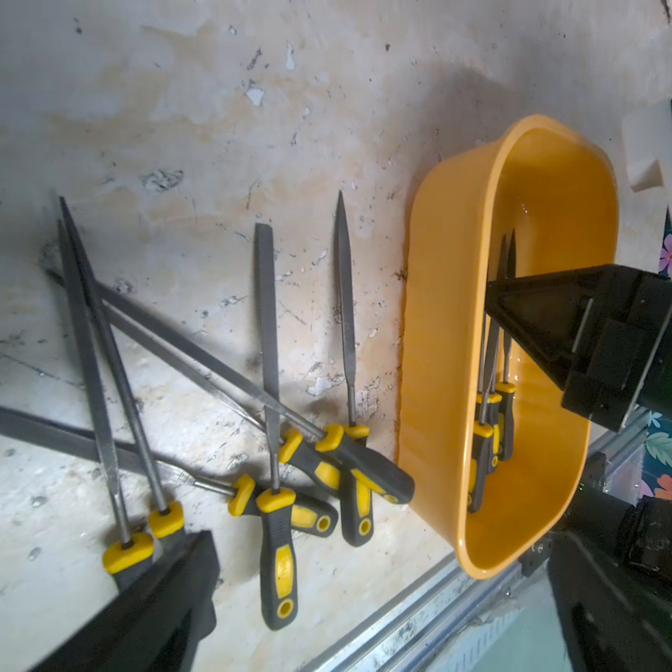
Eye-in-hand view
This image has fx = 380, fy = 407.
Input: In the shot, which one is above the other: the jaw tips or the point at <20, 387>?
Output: The point at <20, 387>.
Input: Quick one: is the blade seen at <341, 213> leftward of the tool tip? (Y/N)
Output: Y.
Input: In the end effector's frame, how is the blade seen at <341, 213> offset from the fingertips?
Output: 2.5 cm left / 5.4 cm up / 14.1 cm forward.
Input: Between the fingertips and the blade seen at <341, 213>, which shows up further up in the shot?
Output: The blade seen at <341, 213>.
